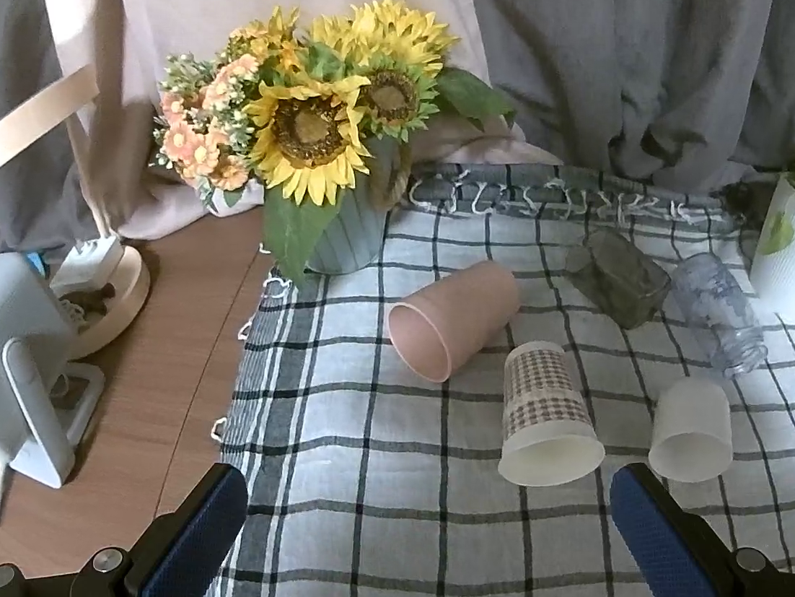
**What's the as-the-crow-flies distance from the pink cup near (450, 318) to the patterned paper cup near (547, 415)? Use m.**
About 0.109 m apart.

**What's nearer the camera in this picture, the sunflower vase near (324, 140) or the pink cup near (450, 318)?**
the sunflower vase

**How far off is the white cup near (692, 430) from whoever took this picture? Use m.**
About 0.274 m.

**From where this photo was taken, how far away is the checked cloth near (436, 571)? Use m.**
Approximately 0.280 m.

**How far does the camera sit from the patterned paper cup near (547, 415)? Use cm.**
It's 28.5 cm away.

